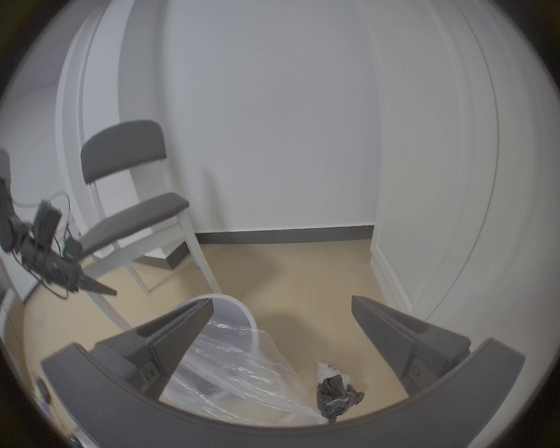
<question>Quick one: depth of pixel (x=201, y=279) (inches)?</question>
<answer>26.9 inches</answer>
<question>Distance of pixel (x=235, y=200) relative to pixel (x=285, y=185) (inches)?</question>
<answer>11.6 inches</answer>
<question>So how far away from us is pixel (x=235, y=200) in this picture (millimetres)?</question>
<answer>816 millimetres</answer>
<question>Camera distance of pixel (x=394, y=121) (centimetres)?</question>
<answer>30.7 centimetres</answer>
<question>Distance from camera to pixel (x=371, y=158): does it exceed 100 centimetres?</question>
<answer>no</answer>
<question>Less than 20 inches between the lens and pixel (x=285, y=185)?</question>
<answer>no</answer>
